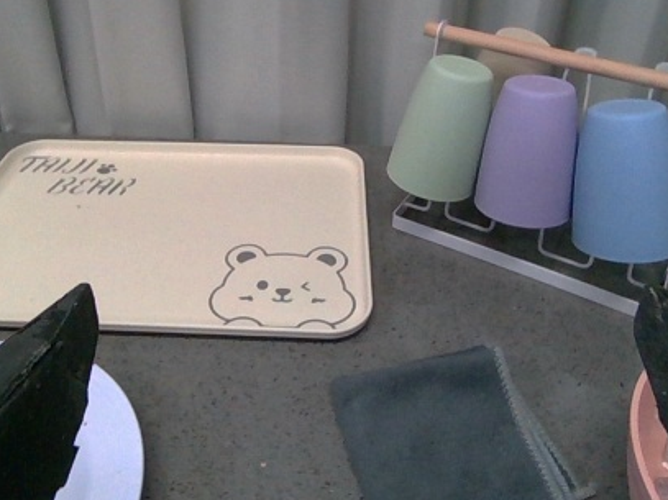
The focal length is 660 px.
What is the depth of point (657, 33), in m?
0.663
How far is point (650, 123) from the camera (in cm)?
45.3
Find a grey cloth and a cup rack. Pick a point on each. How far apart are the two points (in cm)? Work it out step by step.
Grey cloth: pixel (447, 441), depth ≈ 39.9 cm
Cup rack: pixel (608, 64), depth ≈ 51.0 cm
Difference across the image ≈ 29.0 cm
Depth difference = 51.0 − 39.9 = 11.1 cm
Straight-line distance = √(difference across the image² + depth difference²) = √(29.0² + 11.1²) = 31.1 cm
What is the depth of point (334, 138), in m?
0.748
